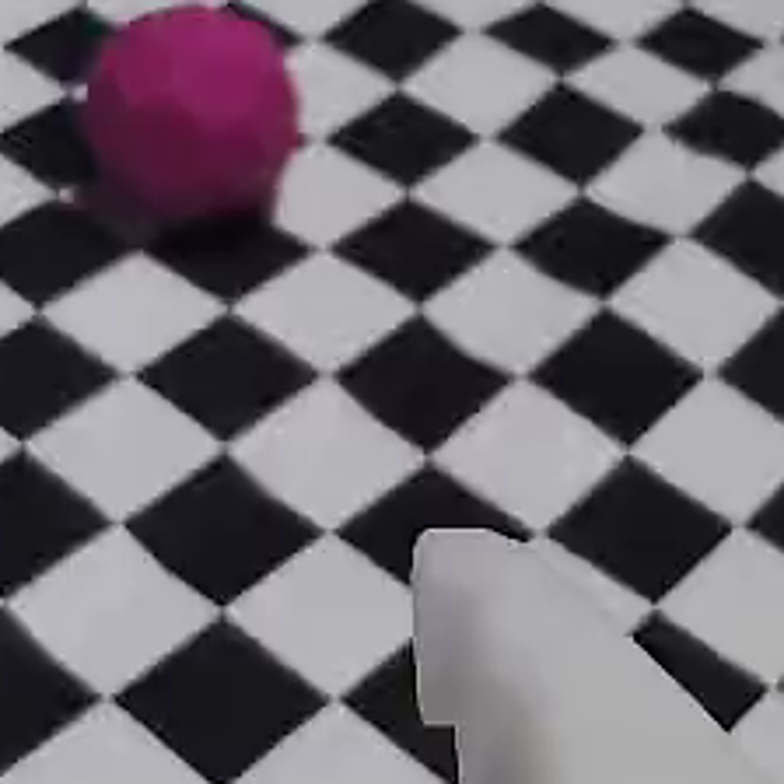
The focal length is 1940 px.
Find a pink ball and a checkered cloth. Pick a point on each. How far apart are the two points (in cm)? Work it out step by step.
Pink ball: at (190, 96), depth ≈ 28.5 cm
Checkered cloth: at (750, 239), depth ≈ 29.9 cm
Offset across the image ≈ 9.1 cm
Depth offset = 29.9 - 28.5 = 1.4 cm
Distance = √(offset across the image² + depth offset²) = √(9.1² + 1.4²) = 9.2 cm
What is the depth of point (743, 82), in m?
0.33
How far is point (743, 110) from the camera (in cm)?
32.5
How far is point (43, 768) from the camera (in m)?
0.23
